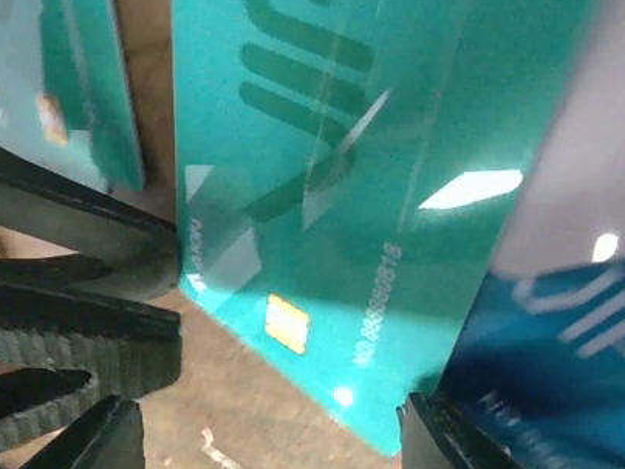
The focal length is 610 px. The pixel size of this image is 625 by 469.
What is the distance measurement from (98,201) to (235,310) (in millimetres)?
33

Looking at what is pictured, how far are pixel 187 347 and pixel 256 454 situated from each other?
0.098 feet

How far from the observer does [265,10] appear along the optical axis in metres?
0.079

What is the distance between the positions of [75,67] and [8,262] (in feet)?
0.142

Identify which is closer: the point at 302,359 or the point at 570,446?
the point at 570,446

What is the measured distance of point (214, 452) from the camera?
0.154 meters

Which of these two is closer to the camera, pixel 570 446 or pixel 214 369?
pixel 570 446

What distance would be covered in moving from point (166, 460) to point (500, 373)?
0.405 ft

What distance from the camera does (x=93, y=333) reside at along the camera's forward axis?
0.090m

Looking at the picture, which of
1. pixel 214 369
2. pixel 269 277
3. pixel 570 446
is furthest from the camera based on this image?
pixel 214 369

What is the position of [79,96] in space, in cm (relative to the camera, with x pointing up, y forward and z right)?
(2.7, 11.6, -4.6)

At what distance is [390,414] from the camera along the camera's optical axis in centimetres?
10.3

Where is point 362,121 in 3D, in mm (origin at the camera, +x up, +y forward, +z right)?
(15, 78, 6)

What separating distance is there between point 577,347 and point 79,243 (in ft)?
0.279

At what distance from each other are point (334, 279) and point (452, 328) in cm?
2.0

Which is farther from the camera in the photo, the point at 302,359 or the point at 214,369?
the point at 214,369

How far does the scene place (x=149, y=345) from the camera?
0.315 feet

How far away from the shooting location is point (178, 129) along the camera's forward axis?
0.102 m

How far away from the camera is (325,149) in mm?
84

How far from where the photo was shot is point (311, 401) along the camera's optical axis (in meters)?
0.118

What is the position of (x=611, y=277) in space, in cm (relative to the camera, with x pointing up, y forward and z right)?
(-0.5, 6.9, 3.3)

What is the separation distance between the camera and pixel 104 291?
0.120 meters

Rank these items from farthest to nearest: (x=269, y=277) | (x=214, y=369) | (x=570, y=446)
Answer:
(x=214, y=369) → (x=269, y=277) → (x=570, y=446)
